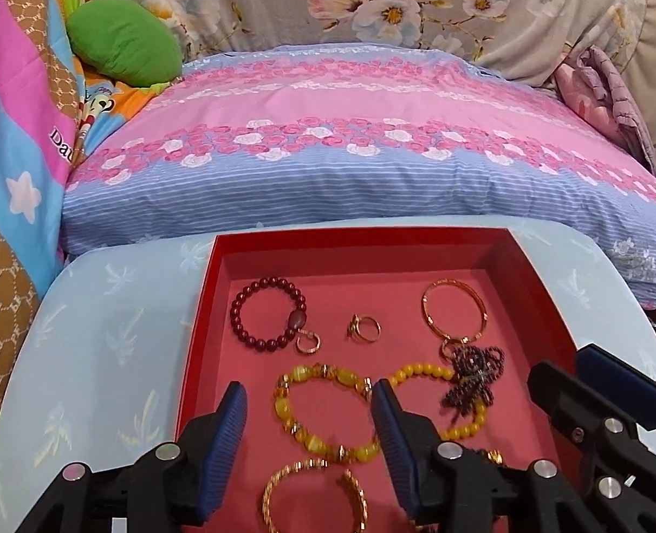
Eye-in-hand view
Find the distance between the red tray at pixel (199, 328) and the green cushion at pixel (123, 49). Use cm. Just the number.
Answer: 73.4
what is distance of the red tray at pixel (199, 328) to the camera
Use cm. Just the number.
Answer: 18.7
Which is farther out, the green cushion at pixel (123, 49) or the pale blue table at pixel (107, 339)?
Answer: green cushion
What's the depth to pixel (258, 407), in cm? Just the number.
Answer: 19.5
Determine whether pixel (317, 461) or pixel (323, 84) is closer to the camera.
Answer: pixel (317, 461)
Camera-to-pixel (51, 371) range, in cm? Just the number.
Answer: 20.0
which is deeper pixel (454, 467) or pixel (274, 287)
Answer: pixel (274, 287)
